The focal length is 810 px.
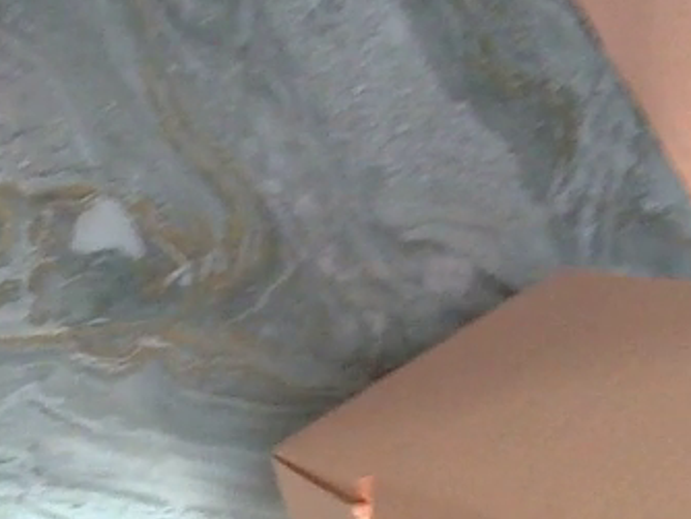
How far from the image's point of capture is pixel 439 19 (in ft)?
1.000

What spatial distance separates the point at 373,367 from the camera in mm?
297

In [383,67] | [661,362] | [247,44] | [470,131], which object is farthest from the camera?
[470,131]

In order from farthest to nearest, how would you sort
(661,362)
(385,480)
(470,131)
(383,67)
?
(470,131) → (383,67) → (661,362) → (385,480)

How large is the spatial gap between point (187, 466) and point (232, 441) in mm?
17

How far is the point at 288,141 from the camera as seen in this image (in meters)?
0.272

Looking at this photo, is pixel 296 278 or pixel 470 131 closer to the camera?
pixel 296 278

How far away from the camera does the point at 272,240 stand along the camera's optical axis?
271mm

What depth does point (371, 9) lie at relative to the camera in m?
0.288

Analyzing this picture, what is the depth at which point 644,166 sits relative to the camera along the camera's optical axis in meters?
0.375

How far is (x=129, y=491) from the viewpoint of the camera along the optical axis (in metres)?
0.248

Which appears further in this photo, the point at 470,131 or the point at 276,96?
the point at 470,131

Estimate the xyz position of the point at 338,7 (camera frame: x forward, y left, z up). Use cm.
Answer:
(28.0, 0.3, 8.6)

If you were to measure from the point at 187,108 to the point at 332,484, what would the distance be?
12.2 cm

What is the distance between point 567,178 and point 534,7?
0.237 feet

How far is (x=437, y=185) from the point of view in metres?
0.308

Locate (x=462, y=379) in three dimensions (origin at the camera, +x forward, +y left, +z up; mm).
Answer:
(257, -37, -38)

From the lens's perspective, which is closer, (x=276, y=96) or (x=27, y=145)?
(x=27, y=145)

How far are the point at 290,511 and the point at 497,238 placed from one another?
0.463ft

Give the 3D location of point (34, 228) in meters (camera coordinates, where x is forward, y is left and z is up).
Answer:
(0.229, 0.088, 0.009)

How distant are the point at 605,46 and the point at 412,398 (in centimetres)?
19.2

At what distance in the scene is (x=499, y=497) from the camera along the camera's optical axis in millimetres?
187
